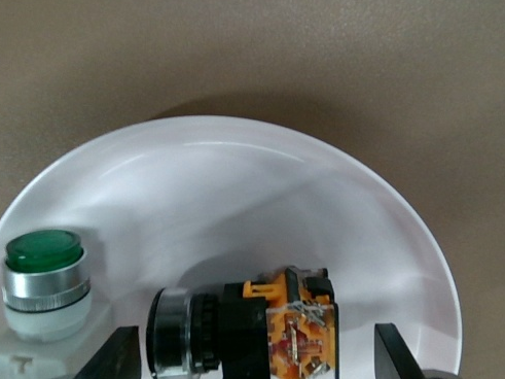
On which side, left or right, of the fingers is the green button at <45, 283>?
Left
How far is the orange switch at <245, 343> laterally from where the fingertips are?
Left by 0.3 centimetres
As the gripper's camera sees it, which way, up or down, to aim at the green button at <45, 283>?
Up
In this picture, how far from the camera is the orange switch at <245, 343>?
Approximately 14.3 centimetres
